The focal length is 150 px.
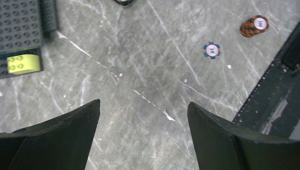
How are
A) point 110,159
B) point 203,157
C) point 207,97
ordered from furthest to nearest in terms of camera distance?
point 207,97 → point 110,159 → point 203,157

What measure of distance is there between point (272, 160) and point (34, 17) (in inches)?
15.35

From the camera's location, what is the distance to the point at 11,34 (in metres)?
0.284

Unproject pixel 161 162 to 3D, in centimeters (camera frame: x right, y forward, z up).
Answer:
(2.5, 31.9, -16.0)

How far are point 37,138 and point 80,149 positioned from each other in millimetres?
47

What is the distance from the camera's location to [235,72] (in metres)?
0.344

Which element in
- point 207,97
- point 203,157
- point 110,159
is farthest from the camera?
point 207,97

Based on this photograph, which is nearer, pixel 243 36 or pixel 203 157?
pixel 203 157

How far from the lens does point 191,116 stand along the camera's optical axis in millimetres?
132

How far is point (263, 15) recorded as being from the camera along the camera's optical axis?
0.361 m

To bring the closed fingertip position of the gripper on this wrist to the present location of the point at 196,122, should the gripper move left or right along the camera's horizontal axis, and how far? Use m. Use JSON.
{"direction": "right", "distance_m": 0.043}

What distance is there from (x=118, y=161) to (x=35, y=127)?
0.271 meters

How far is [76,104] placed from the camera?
12.80 inches

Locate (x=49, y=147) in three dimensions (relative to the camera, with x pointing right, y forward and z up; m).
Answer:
(-0.049, 0.075, -0.031)

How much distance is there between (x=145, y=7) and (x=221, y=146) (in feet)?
1.150

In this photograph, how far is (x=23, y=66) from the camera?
299 mm

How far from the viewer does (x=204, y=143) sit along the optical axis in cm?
10.2

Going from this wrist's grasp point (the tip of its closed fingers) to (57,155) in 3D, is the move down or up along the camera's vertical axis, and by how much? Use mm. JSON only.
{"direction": "down", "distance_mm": 19}

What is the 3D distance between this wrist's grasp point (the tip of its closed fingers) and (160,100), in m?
0.186

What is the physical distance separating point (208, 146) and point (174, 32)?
0.987 ft

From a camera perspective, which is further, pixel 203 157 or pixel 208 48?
pixel 208 48

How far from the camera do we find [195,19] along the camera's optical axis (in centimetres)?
35.4

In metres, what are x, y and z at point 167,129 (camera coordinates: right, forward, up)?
(0.039, 0.326, -0.094)

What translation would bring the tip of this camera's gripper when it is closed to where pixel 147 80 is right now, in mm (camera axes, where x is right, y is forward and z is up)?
(3, 186, 30)

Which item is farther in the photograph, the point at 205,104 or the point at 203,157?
the point at 205,104

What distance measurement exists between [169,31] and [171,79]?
0.110m

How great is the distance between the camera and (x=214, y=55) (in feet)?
1.129
